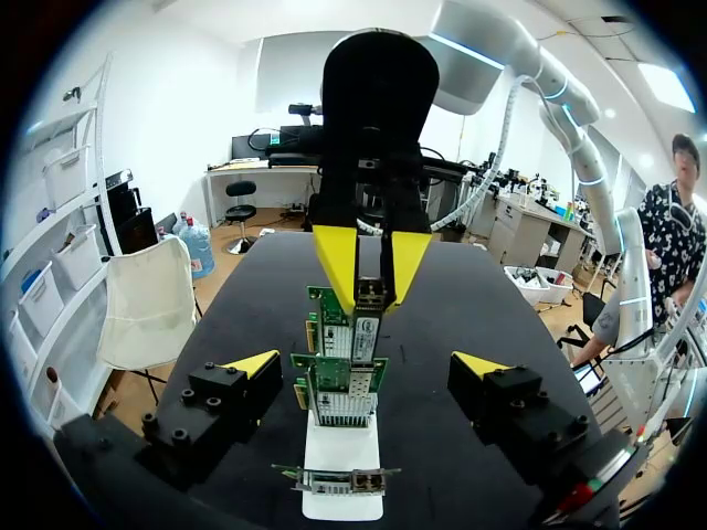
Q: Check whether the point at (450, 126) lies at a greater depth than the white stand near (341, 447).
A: Yes.
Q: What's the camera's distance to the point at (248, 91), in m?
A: 2.123 meters.
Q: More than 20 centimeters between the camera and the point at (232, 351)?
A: Yes.
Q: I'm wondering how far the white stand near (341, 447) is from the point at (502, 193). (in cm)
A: 222.7 centimeters.
